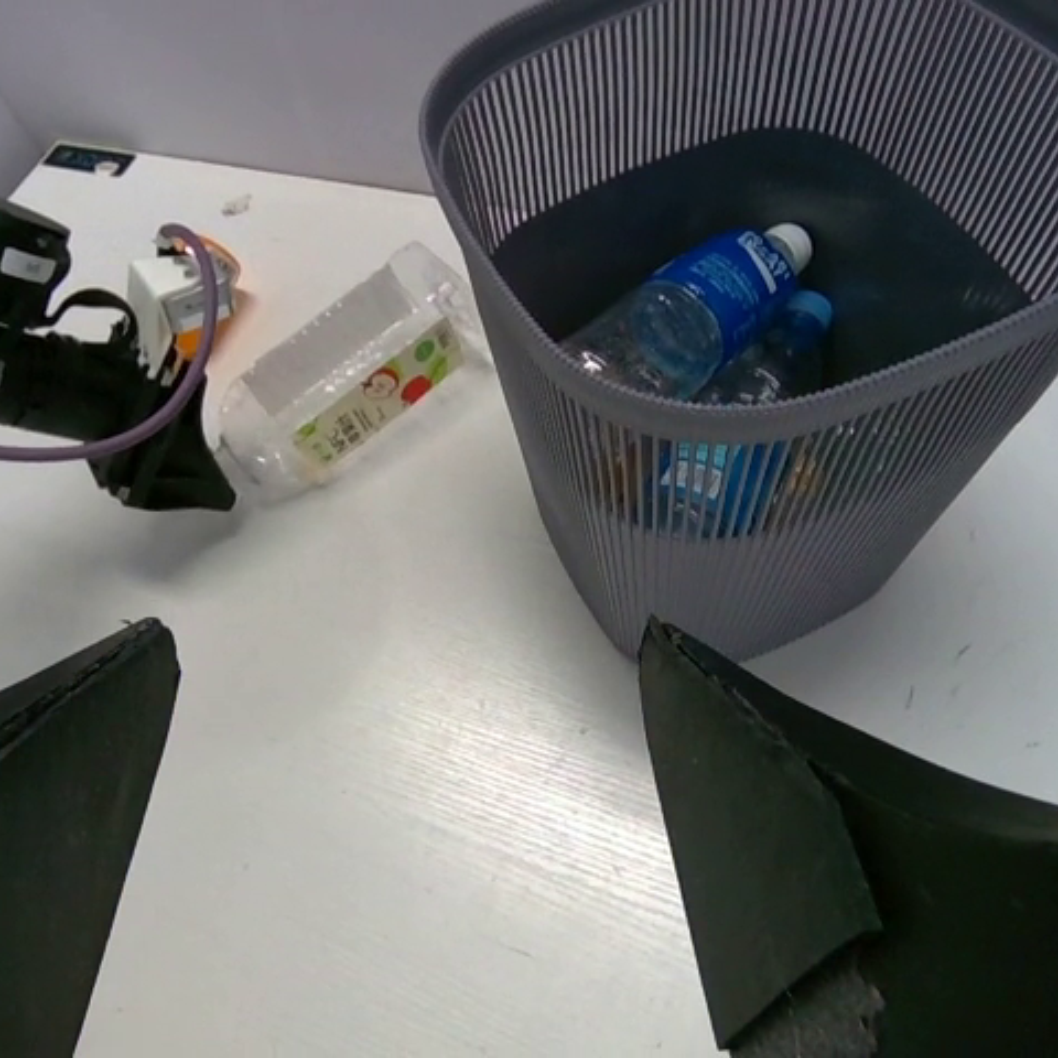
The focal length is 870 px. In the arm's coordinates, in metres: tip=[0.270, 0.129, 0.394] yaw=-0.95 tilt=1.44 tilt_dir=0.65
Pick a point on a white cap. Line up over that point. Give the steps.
White cap: at (787, 236)
Spot straight below the gripper: (561, 931)
Gap right in the picture ≈ 0.160 m
Gap up in the picture ≈ 0.341 m
Picture right, in the arm's axes = (cos(yaw), sin(yaw)) = (cos(-0.95), sin(-0.95)) = (0.582, -0.813)
Picture up, in the arm's axes = (-sin(yaw), cos(yaw)) = (0.813, 0.582)
Move = gap right · picture right + gap up · picture up = 0.160 · (0.582, -0.813) + 0.341 · (0.813, 0.582) = (0.370, 0.068) m
New position = tip + move = (0.270, 0.129) + (0.370, 0.068) = (0.640, 0.197) m
Length of the move = √(0.370² + 0.068²) = 0.376 m
Lined up before moving (within 0.02 m)? 0.376 ≥ 0.02, so no
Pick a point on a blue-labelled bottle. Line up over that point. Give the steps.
Blue-labelled bottle: at (719, 486)
Spot straight below the gripper: (561, 931)
Gap right in the picture ≈ 0.081 m
Gap up in the picture ≈ 0.114 m
Picture right, in the arm's axes = (cos(yaw), sin(yaw)) = (cos(-0.95), sin(-0.95)) = (0.582, -0.813)
Picture up, in the arm's axes = (-sin(yaw), cos(yaw)) = (0.813, 0.582)
Move = gap right · picture right + gap up · picture up = 0.081 · (0.582, -0.813) + 0.114 · (0.813, 0.582) = (0.140, 0.000) m
New position = tip + move = (0.270, 0.129) + (0.140, 0.000) = (0.410, 0.129) m
Length of the move = √(0.140² + 0.000²) = 0.140 m
Lined up before moving (within 0.02 m)? 0.140 ≥ 0.02, so no
